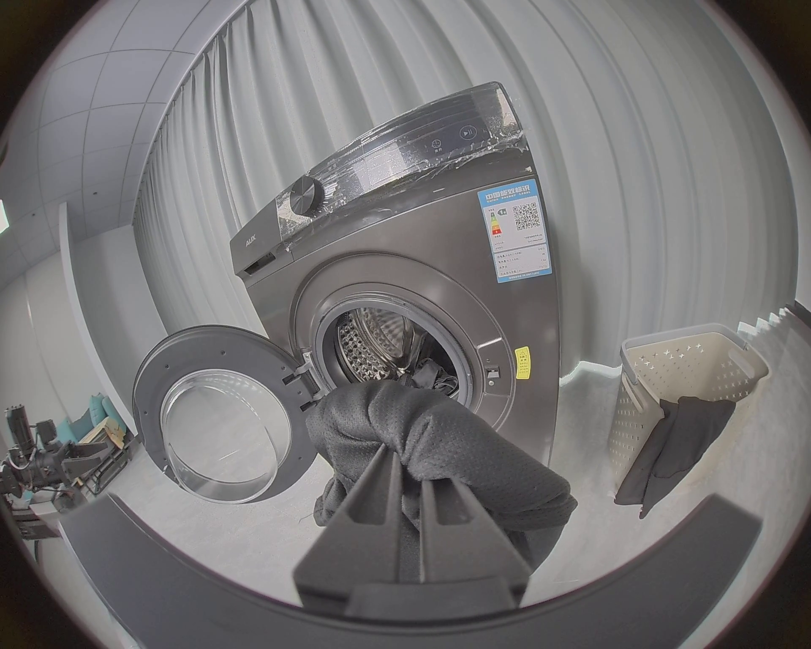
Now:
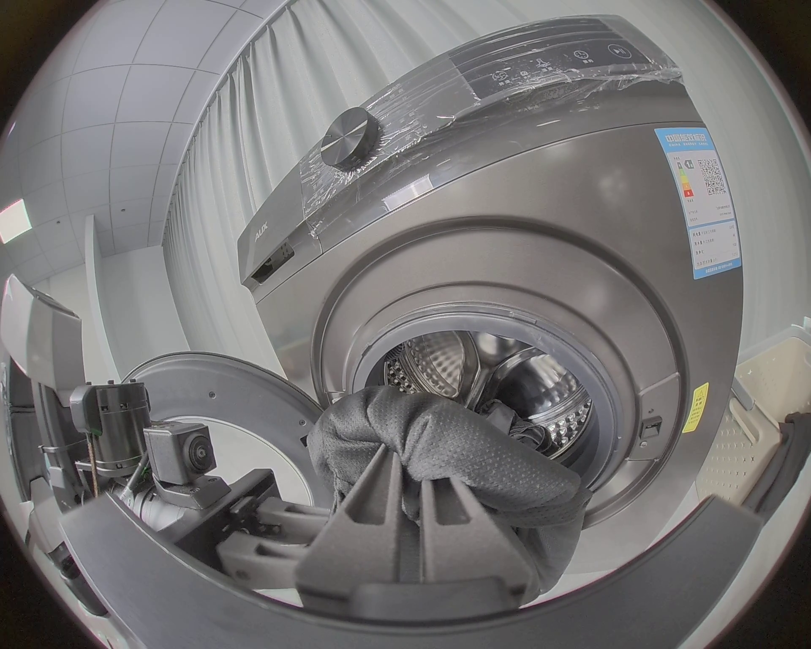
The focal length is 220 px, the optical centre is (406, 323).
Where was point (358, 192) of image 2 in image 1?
[313, 229]
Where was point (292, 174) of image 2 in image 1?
[271, 205]
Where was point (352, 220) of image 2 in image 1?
[311, 244]
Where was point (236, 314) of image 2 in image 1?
[212, 291]
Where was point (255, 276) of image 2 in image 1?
[247, 270]
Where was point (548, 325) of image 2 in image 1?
[413, 306]
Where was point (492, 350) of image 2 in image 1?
hidden
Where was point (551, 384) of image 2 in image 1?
hidden
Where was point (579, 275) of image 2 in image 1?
[426, 280]
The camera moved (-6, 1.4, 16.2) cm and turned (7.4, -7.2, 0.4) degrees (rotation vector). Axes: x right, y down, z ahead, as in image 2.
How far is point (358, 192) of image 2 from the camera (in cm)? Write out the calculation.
Same point in image 1: (313, 229)
Lens distortion: too large to triangulate
Depth ~ 17.4 cm
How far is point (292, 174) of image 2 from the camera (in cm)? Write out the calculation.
Same point in image 1: (271, 205)
Lens distortion: too large to triangulate
Depth ~ 21.3 cm
